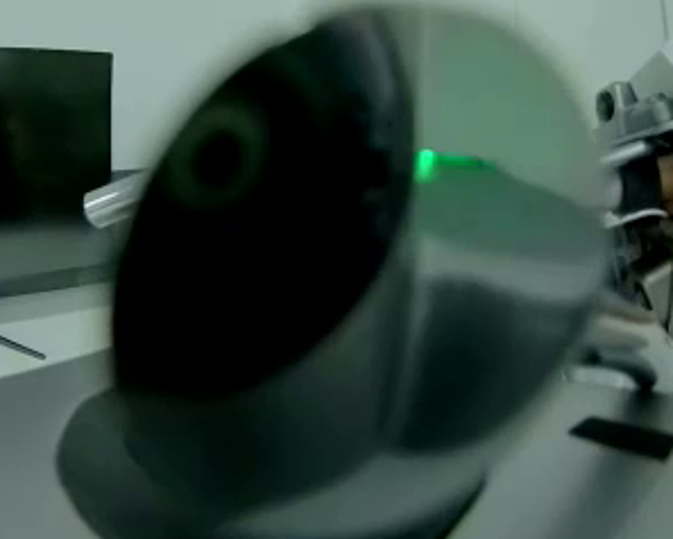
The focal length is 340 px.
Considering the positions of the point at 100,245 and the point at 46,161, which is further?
the point at 100,245

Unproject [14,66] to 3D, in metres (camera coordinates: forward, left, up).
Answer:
(0.262, 0.410, 0.235)

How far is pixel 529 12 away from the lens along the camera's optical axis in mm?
567

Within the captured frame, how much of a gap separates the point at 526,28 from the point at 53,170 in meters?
0.929

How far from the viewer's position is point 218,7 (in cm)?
60.2

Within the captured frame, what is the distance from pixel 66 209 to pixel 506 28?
92.0cm

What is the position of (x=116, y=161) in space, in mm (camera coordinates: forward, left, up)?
(587, 452, 203)

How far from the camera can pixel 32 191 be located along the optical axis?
35.5 centimetres

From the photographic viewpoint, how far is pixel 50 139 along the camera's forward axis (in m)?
0.343

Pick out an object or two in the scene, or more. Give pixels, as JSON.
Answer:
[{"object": "lamp", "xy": [352, 266]}]

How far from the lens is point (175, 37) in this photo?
0.565 metres

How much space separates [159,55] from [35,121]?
362 mm

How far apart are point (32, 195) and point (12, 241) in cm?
7.6

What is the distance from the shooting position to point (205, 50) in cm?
62.5

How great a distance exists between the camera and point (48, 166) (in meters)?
0.357

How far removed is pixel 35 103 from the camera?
304 millimetres

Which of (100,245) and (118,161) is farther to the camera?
(118,161)
